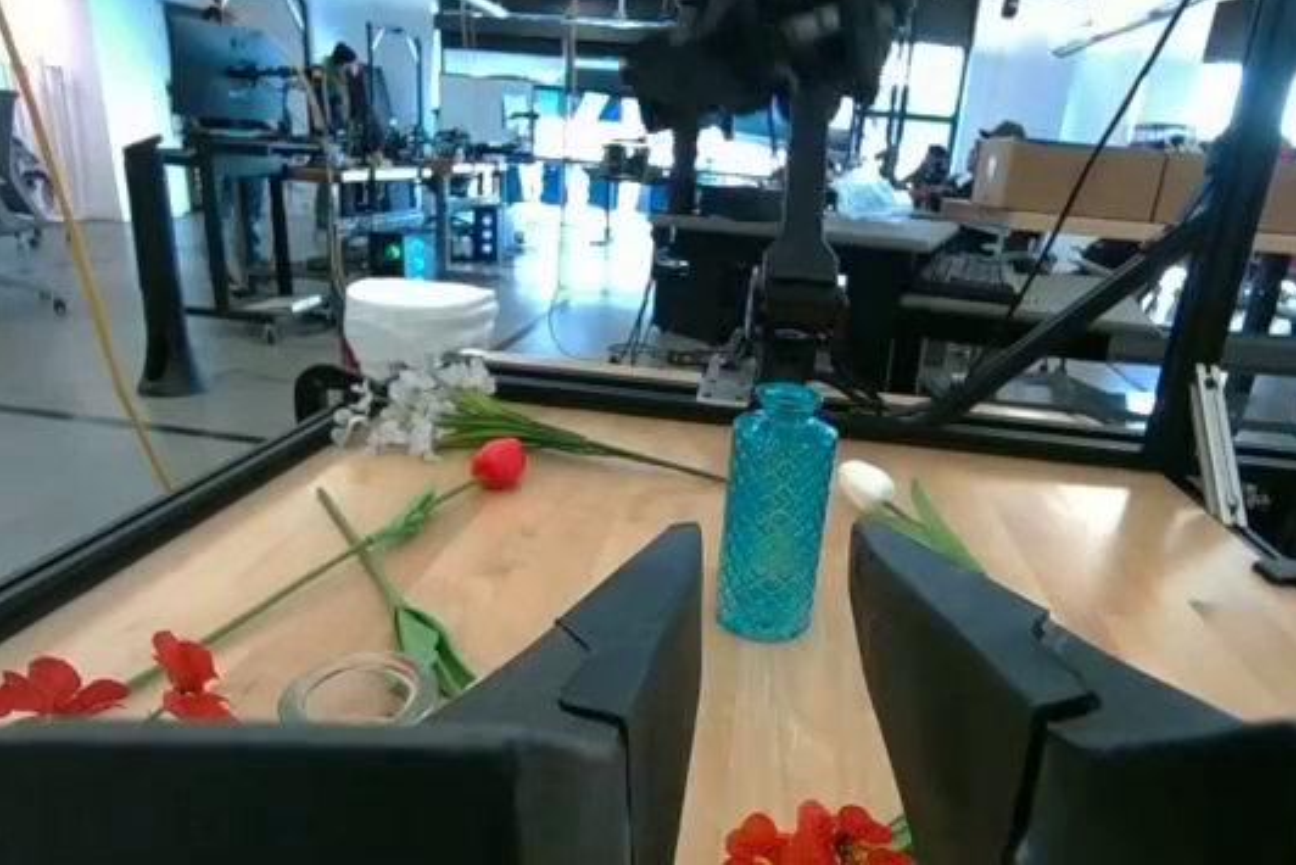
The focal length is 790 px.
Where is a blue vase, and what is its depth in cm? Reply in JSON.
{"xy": [785, 442], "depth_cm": 39.1}
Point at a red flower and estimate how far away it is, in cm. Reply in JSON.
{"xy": [45, 693], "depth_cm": 24.1}
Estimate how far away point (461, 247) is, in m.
4.74
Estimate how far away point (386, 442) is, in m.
0.63
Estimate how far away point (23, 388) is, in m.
3.00
